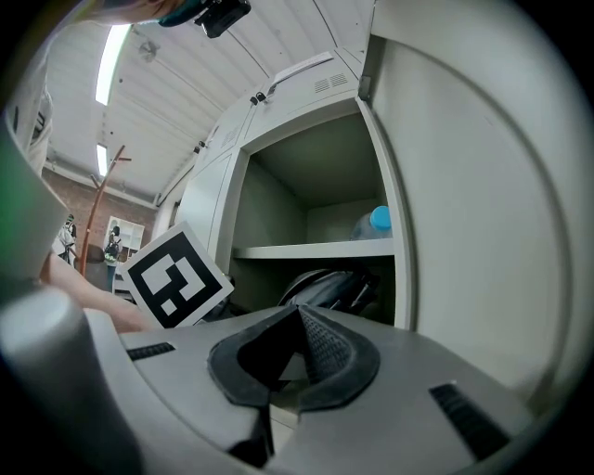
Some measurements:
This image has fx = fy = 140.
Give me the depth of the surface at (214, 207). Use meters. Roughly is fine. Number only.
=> 0.25
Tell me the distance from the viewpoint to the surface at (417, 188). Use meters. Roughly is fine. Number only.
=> 0.09
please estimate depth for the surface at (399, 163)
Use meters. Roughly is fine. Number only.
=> 0.11
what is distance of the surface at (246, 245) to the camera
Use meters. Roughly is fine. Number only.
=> 0.29
